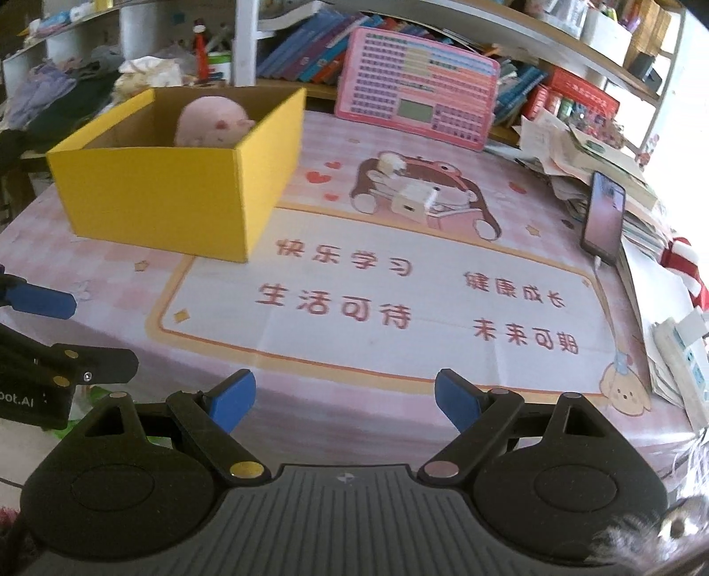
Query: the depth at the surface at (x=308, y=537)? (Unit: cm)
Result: 3.8 centimetres.
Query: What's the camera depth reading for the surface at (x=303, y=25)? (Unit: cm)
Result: 54.6 centimetres.
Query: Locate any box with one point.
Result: (x=177, y=191)
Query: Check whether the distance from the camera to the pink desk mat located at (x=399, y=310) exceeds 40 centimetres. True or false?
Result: False.
